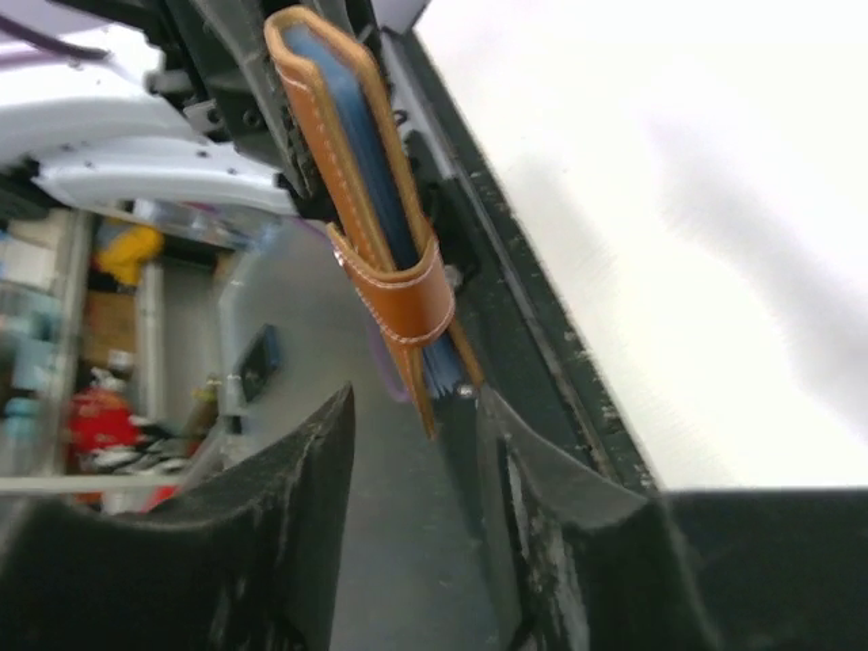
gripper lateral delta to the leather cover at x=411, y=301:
left by 0.2 cm
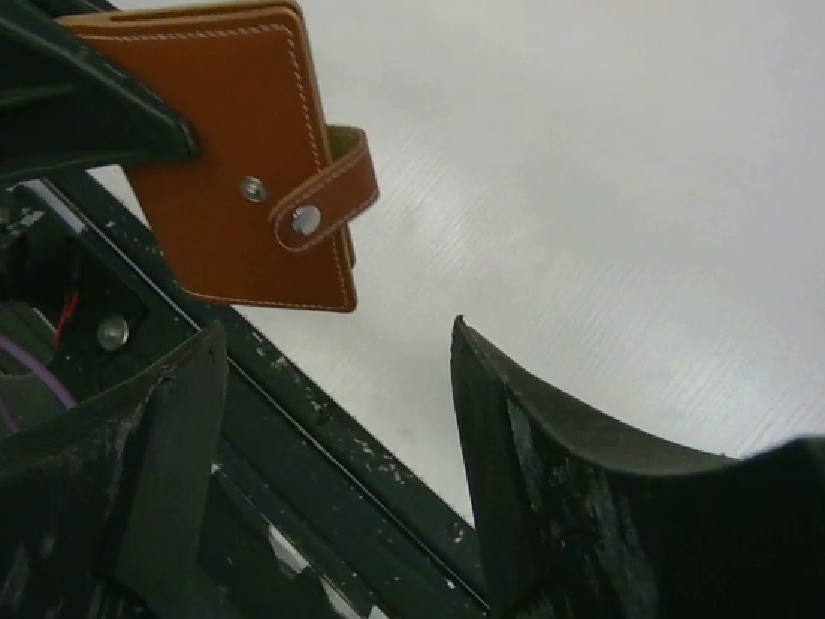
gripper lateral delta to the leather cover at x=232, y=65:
left by 2.8 cm
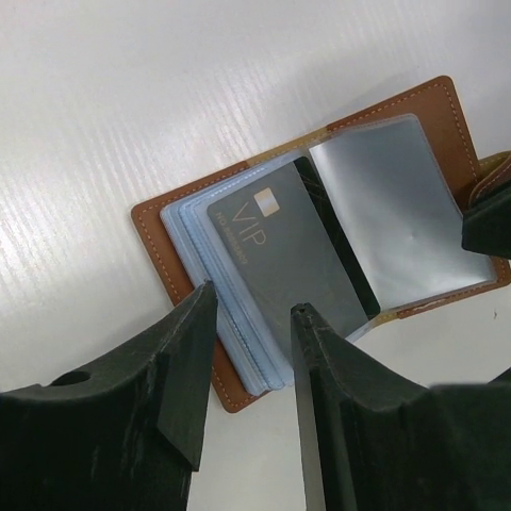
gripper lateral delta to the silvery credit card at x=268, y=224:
right by 0.6 cm
